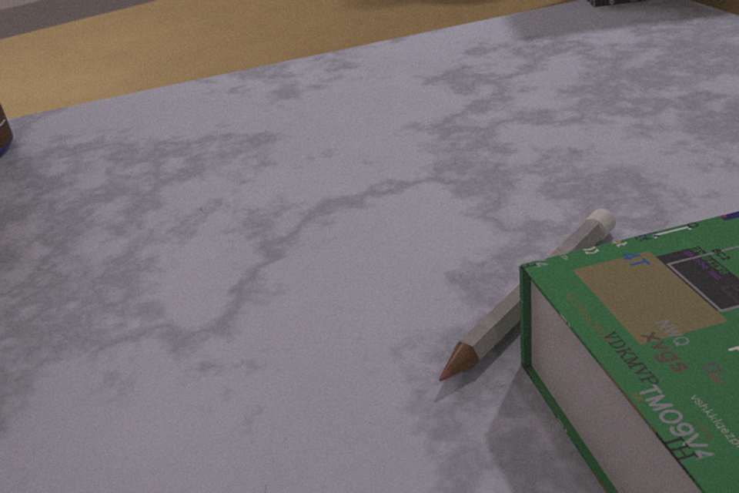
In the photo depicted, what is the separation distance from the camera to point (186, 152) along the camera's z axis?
0.35 m

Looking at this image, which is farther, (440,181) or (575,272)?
(440,181)

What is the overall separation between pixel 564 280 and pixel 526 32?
30.6 cm

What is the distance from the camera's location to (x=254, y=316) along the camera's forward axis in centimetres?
23.4

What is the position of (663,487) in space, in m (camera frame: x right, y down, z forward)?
(0.055, 0.045, 0.140)

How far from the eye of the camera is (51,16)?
3839mm

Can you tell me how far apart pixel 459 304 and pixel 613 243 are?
0.06 metres

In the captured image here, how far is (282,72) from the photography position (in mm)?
436

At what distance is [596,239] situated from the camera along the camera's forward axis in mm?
239

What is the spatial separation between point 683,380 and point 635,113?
0.695ft

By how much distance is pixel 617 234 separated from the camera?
0.25 meters

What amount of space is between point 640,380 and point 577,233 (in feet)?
0.33

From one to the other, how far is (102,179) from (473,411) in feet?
0.72

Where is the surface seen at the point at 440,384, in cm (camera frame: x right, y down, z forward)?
(1.9, 3.6, 19.8)

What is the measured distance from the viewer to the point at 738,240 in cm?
18.0

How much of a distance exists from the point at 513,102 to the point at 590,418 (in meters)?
0.22

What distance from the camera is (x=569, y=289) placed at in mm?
172

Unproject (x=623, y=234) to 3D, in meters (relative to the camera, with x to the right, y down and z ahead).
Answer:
(0.085, -0.004, 0.248)

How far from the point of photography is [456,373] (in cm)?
19.6

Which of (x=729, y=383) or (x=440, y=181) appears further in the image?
(x=440, y=181)

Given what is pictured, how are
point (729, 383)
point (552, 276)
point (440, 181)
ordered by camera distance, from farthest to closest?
point (440, 181) → point (552, 276) → point (729, 383)

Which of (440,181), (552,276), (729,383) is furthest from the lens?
(440,181)
